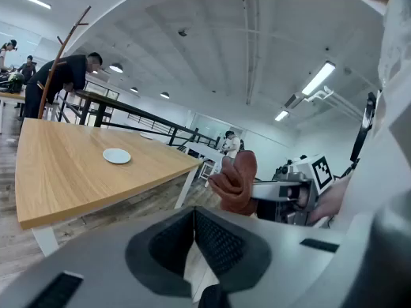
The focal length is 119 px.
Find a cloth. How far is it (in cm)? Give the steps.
Location: (237, 179)
Opposite edges: (209, 183), (253, 183)
Span in pixels = 253 - 209 = 44 px
Physical span ≈ 7.1 cm
Depth = focal length * physical span / span in pixels = 119 * 7.1 / 44 = 19.2 cm
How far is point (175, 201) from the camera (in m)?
1.628
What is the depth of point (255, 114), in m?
5.303
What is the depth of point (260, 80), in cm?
337.2
